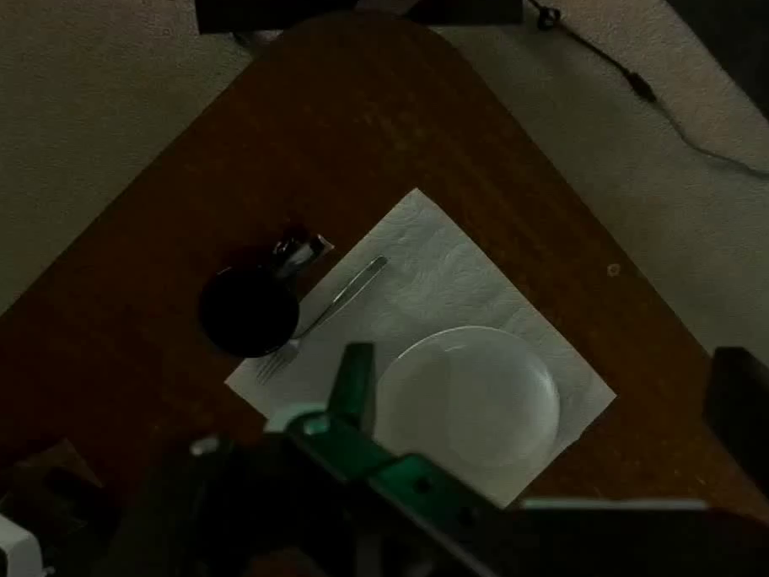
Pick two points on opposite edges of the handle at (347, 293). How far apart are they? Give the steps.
Physical size: about 11.5 cm
Edge pixels: (305, 336), (384, 257)
Apparent size = sqrt((384 - 305)^2 + (336 - 257)^2) = 112 px
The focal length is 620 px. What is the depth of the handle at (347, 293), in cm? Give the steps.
Depth = focal length * physical size / apparent size = 620 * 11.5 / 112 = 63.7 cm
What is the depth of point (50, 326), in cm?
58.4
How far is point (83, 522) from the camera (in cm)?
59.8
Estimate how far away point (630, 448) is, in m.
0.754
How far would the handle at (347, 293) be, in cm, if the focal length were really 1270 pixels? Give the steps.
Depth = focal length * physical size / apparent size = 1270 * 11.5 / 112 = 130.4 cm
